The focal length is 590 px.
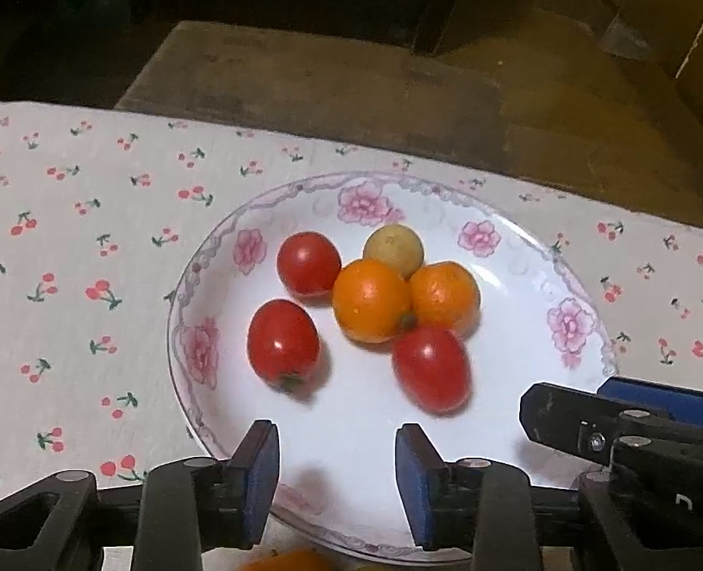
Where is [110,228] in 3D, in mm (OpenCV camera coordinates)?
(-123, -30, 281)

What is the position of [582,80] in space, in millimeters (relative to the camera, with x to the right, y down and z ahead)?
(479, -426, 1096)

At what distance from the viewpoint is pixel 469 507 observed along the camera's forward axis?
104 mm

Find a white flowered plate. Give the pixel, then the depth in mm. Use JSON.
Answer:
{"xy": [570, 322], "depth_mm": 261}

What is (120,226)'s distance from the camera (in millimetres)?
283

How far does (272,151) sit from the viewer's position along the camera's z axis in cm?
33.0

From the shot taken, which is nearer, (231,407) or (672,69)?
(231,407)

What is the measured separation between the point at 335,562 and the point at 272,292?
12.0 cm

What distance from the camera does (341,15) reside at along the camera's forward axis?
3.085 ft

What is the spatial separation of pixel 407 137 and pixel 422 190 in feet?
0.376

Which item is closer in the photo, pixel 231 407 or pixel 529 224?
pixel 231 407

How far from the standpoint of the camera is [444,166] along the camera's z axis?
34.6 cm

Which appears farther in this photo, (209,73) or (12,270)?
(209,73)

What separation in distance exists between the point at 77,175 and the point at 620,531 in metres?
0.314

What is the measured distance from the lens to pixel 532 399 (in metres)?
0.178

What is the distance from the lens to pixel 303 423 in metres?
0.227

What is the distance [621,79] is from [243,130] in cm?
110.7

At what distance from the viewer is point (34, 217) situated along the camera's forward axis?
0.276 m
